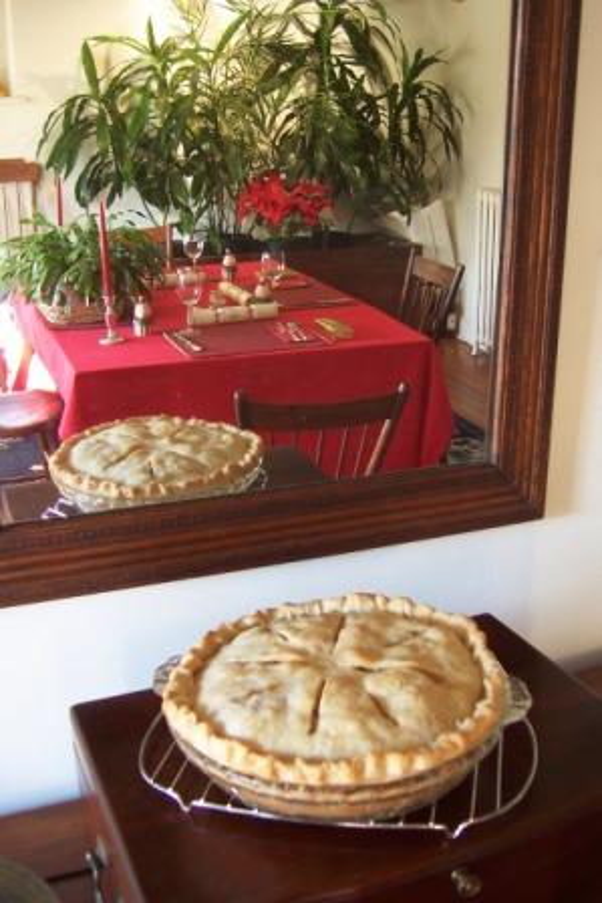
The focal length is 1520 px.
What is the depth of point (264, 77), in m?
1.234
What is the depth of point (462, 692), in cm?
109.3
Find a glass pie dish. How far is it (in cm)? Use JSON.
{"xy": [337, 708], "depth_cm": 106.7}
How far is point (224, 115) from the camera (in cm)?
123.3
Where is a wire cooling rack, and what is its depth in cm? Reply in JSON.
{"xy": [433, 817], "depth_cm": 108.6}
